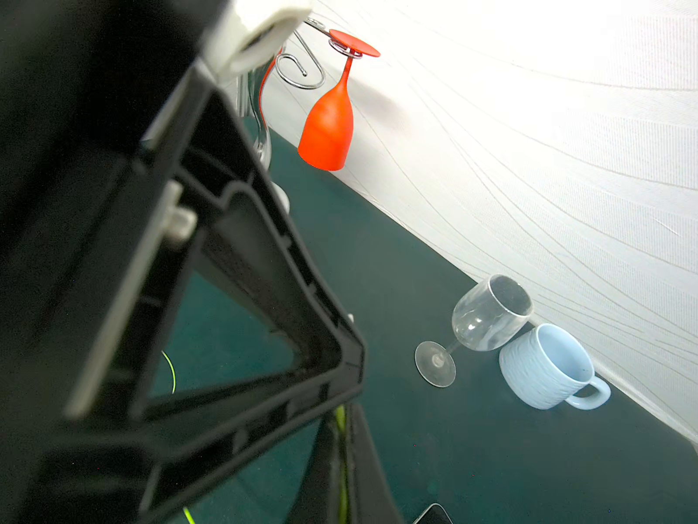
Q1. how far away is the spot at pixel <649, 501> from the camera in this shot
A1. Around 18.5 in.

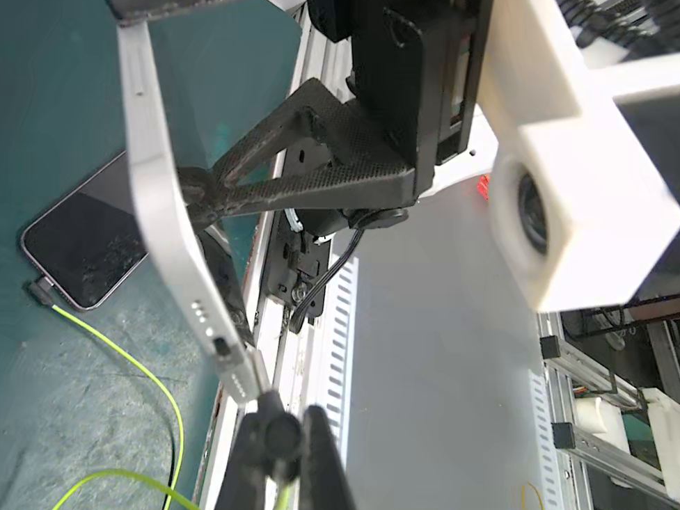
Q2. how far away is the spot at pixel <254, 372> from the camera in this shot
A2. Around 4.2 in.

